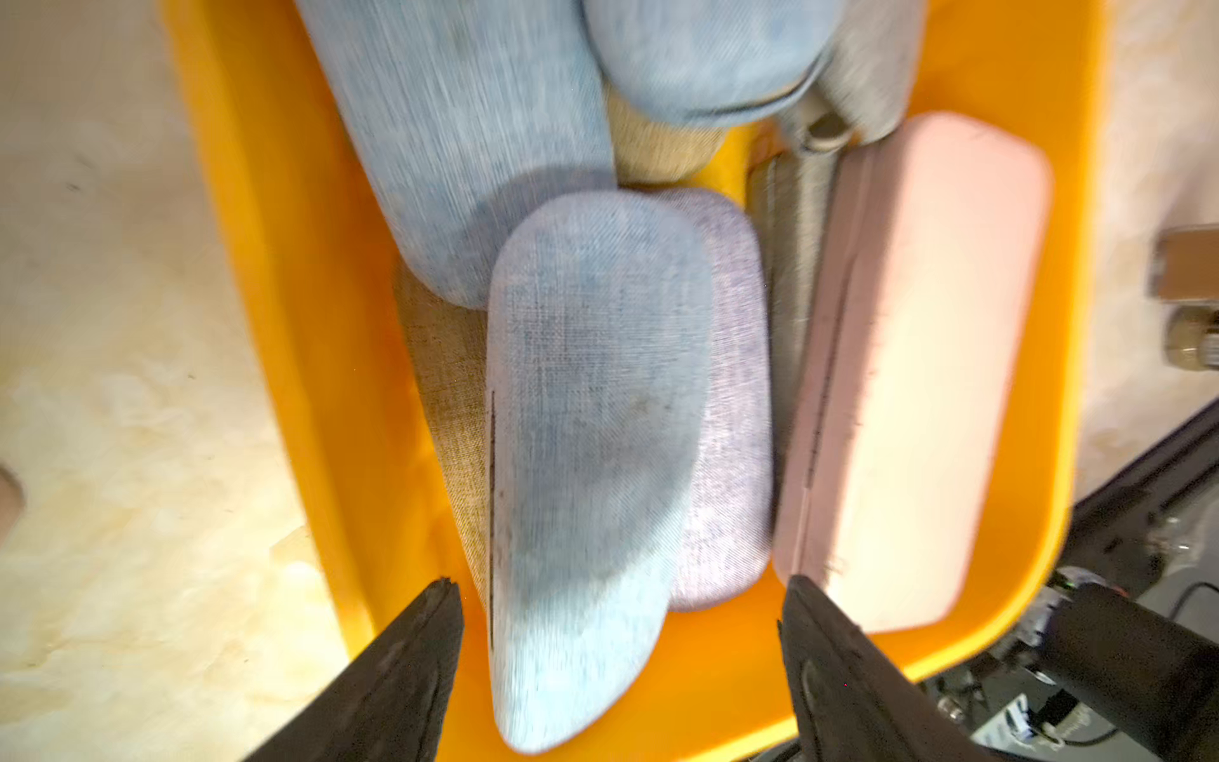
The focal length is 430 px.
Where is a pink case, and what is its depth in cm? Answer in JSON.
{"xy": [941, 194], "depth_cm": 13.6}
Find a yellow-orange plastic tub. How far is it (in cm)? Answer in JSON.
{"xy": [1009, 70], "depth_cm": 15.8}
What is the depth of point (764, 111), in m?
0.106
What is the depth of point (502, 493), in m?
0.101
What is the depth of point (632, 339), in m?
0.101
